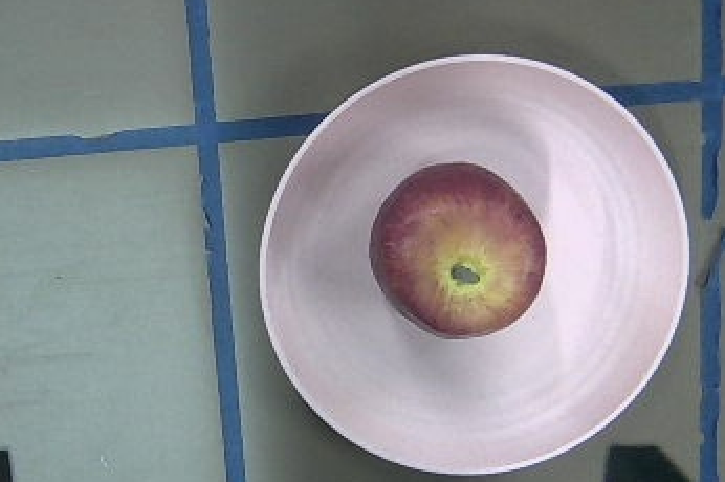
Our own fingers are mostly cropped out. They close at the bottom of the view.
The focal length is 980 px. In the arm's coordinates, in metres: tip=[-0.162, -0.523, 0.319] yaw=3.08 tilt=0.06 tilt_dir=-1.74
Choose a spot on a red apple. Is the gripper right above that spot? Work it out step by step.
Red apple: pixel (457, 239)
Spot straight below the gripper: (271, 226)
Offset right in the image ≈ 0.076 m
Offset up in the image ≈ 0.000 m
Image right, in the arm's axes = (cos(yaw), sin(yaw)) = (cos(3.08), sin(3.08)) = (-0.998, 0.062)
Image up, in the arm's axes = (-sin(yaw), cos(yaw)) = (-0.062, -0.998)
Move = offset right · image right + offset up · image up = 0.076 · (-0.998, 0.062) + 0.000 · (-0.062, -0.998) = (-0.076, 0.005) m
New position = tip + move = (-0.162, -0.523) + (-0.076, 0.005) = (-0.238, -0.518) m
Distance to move = √((-0.076)² + 0.005²) = 0.076 m
Lined up (within 0.02 m)? 0.076 ≥ 0.02, so no
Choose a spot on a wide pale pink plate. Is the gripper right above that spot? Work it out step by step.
Wide pale pink plate: pixel (503, 399)
Spot straight below the gripper: (271, 226)
Offset right in the image ≈ 0.115 m
Offset up in the image ≈ -0.091 m
Image right, in the arm's axes = (cos(yaw), sin(yaw)) = (cos(3.08), sin(3.08)) = (-0.998, 0.062)
Image up, in the arm's axes = (-sin(yaw), cos(yaw)) = (-0.062, -0.998)
Move = offset right · image right + offset up · image up = 0.115 · (-0.998, 0.062) + (-0.091) · (-0.062, -0.998) = (-0.109, 0.098) m
New position = tip + move = (-0.162, -0.523) + (-0.109, 0.098) = (-0.271, -0.425) m
Distance to move = √((-0.109)² + 0.098²) = 0.147 m
Lined up (within 0.02 m)? 0.147 ≥ 0.02, so no
